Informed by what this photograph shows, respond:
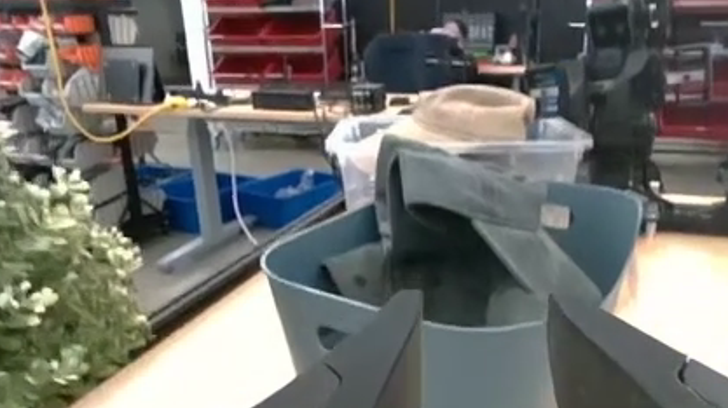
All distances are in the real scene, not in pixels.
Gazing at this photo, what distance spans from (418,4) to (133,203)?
8.595ft

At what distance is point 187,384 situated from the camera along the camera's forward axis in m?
0.434

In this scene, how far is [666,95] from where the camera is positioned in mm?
534

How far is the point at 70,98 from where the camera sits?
272.5 cm

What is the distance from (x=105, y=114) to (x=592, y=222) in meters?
2.717

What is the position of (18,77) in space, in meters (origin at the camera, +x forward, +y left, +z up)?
(2.971, 1.657, 0.610)

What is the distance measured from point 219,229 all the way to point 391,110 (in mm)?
1334

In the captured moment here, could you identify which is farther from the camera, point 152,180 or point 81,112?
point 152,180

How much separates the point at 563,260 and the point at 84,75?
2.847 metres

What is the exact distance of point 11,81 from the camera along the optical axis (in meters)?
3.001

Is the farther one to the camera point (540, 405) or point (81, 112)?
point (81, 112)

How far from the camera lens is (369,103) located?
7.259ft

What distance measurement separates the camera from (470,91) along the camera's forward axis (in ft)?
1.838

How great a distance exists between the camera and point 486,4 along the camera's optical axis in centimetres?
425.2

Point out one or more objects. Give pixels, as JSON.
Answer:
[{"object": "blue bin", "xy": [309, 286]}]

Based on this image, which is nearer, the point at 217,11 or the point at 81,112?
the point at 81,112

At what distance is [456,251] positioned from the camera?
0.341 metres

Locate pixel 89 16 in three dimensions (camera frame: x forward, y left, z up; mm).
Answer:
(2784, 1243, 859)
